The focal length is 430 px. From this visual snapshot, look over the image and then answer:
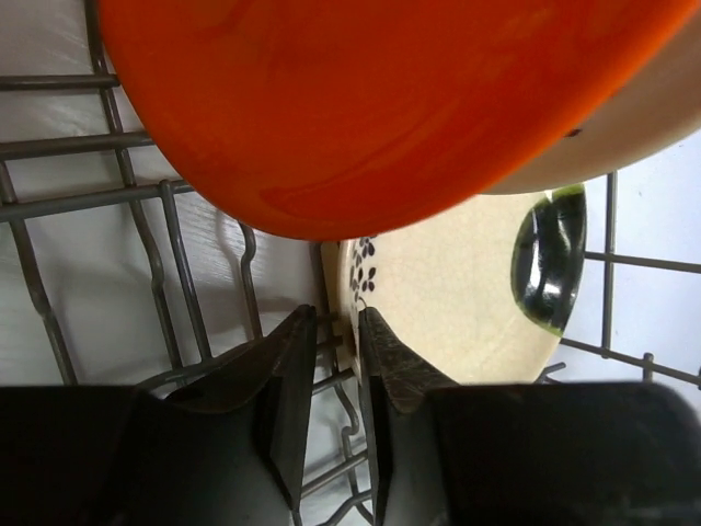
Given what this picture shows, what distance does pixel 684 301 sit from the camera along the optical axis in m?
0.40

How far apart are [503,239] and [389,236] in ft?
0.23

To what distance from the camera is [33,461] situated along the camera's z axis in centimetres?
3.3

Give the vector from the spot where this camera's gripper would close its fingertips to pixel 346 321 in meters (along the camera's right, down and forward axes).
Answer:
(0.003, 0.003, 0.011)

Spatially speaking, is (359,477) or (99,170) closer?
(99,170)

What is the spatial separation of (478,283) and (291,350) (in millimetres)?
117

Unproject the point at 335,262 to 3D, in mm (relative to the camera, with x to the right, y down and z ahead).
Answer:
(-7, -3, 160)

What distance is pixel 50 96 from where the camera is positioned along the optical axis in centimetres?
11.1

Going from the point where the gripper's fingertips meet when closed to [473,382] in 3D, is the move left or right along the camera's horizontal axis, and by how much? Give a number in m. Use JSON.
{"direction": "right", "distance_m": 0.063}

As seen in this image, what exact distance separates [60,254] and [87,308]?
0.02 m

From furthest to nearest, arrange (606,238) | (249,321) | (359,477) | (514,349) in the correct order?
(606,238) → (514,349) → (359,477) → (249,321)

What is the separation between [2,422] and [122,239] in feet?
0.34

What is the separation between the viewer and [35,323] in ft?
0.38

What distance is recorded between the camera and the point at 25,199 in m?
0.11

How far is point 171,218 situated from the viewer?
0.13 metres

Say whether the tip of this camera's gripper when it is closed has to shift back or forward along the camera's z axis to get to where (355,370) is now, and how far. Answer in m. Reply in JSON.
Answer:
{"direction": "forward", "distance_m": 0.023}

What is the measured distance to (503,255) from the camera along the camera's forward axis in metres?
0.21

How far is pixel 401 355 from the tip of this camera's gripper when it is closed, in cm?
5.2

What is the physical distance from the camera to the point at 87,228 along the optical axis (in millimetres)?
120

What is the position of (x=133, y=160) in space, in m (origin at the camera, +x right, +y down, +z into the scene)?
(-0.064, -0.032, 0.124)

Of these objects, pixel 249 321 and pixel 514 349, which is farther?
pixel 514 349

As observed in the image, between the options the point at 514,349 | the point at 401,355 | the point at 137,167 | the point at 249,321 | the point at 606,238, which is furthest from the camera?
the point at 606,238

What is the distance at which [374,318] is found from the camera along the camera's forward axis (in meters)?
0.14

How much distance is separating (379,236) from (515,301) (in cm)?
9.2

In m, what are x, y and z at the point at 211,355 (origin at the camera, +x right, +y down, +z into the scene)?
(-0.048, 0.029, 0.146)

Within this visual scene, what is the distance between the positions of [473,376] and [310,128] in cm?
16.7

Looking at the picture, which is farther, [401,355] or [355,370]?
[355,370]
